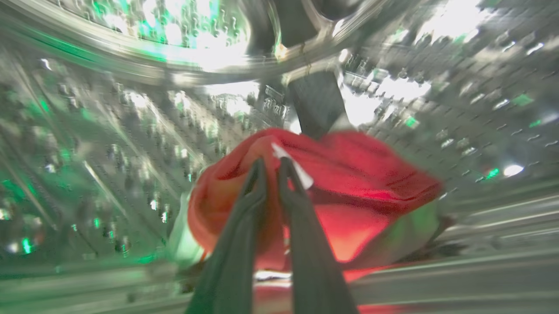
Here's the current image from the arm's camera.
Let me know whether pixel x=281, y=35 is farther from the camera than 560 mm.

No

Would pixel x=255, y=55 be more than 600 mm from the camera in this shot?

No

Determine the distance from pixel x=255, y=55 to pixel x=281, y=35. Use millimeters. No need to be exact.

45

